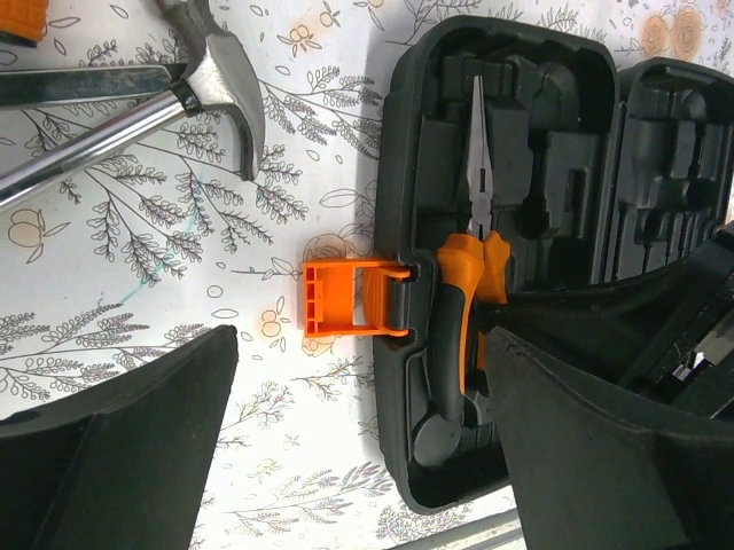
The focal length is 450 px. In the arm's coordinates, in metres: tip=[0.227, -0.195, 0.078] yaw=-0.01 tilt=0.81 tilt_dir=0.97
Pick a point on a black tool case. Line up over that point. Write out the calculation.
Black tool case: pixel (613, 163)
Going straight down, the gripper lands at: (284, 290)
Offset right in the picture ≈ 0.192 m
Offset up in the picture ≈ 0.060 m
Picture right, in the arm's axes = (cos(yaw), sin(yaw)) = (cos(-0.01), sin(-0.01)) = (1.000, -0.010)
Picture up, in the arm's axes = (-sin(yaw), cos(yaw)) = (0.010, 1.000)
Move = offset right × picture right + offset up × picture up = 0.192 × (1.000, -0.010) + 0.060 × (0.010, 1.000) = (0.193, 0.058) m
New position = tip + move = (0.227, -0.195) + (0.193, 0.058) = (0.420, -0.137) m
Distance to move = √(0.193² + 0.058²) = 0.202 m
Lined up before the move (within 0.02 m)? 0.202 ≥ 0.02, so no
